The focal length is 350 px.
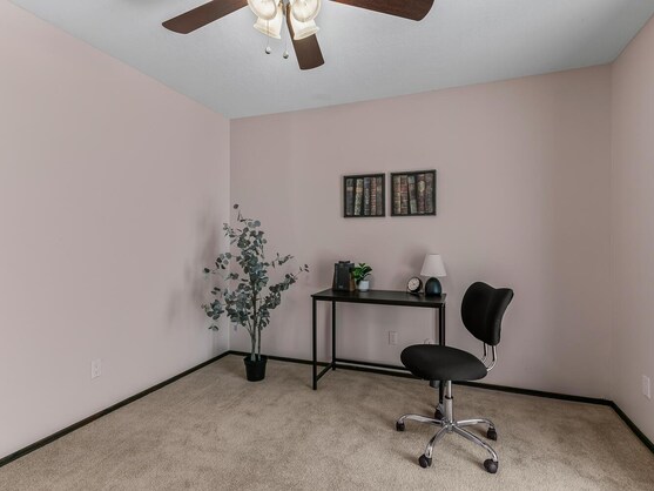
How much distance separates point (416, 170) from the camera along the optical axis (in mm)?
3082

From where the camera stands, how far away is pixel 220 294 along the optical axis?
3618 mm

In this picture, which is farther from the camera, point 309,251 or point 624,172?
point 309,251

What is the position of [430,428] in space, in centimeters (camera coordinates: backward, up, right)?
(-229, -120, 68)

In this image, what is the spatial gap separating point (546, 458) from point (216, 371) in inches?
105

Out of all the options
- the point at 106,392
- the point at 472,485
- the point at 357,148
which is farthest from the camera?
the point at 357,148

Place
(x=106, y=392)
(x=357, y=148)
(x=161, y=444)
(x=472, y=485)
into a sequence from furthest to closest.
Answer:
(x=357, y=148), (x=106, y=392), (x=161, y=444), (x=472, y=485)

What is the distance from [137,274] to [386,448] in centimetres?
221

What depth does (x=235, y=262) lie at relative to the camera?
376cm

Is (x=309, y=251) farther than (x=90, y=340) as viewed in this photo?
Yes

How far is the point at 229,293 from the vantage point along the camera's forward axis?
355 cm

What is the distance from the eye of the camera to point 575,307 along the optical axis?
104 inches

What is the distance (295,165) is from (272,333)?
1736 millimetres

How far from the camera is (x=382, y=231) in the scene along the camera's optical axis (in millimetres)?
3210

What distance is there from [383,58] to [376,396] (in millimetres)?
2541

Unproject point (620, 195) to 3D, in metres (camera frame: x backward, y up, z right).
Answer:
(-2.40, 0.35, 2.06)

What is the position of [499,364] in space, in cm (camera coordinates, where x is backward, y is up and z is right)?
(-284, -98, 142)

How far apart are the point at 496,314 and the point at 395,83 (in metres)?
2.00

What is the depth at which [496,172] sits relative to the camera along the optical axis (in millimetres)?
2843

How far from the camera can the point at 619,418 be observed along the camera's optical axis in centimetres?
236

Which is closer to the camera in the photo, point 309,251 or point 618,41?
point 618,41

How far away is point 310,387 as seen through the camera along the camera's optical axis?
2946 mm

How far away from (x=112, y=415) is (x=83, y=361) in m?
0.45
